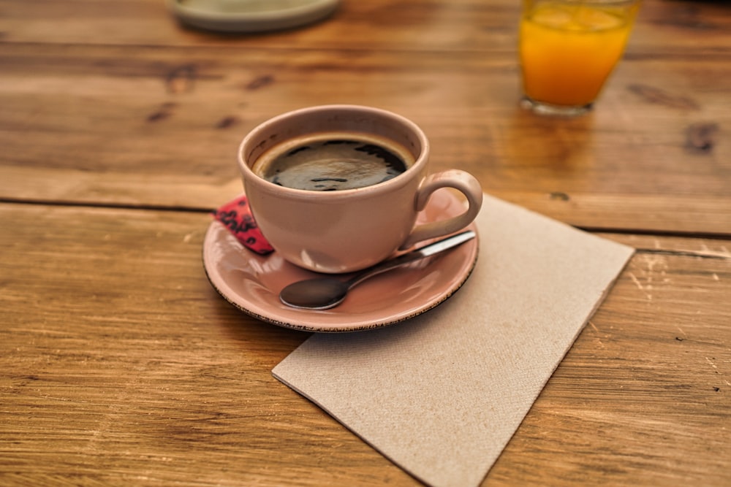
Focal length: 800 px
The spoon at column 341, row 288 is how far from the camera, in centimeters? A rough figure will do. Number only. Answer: 40
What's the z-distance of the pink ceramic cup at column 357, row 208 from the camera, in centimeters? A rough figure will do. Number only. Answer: 37
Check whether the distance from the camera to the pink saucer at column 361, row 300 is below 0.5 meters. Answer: yes
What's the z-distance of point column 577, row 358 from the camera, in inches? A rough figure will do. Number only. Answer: 15
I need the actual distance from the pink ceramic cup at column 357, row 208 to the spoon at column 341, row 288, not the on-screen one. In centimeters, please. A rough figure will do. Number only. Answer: 5
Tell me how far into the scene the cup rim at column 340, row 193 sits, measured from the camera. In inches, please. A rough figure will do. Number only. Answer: 14
